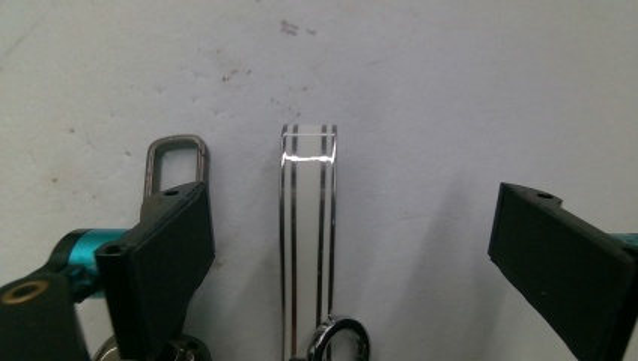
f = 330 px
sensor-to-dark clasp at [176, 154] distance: 0.123 meters
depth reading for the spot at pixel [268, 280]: 0.110 meters
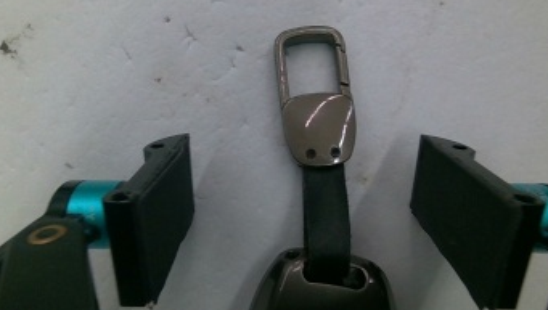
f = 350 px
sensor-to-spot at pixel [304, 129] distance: 0.098 meters
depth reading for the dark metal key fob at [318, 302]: 0.087 meters
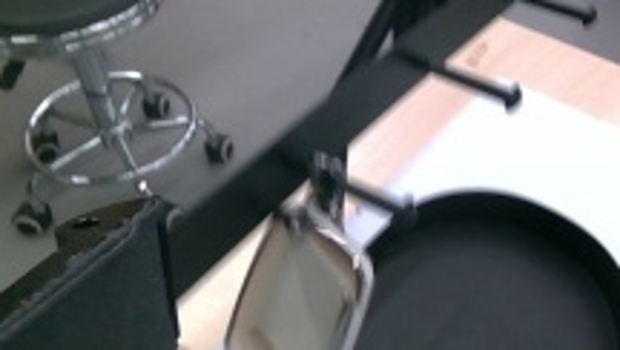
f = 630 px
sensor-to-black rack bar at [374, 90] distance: 0.208 meters
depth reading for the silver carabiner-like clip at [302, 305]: 0.189 meters
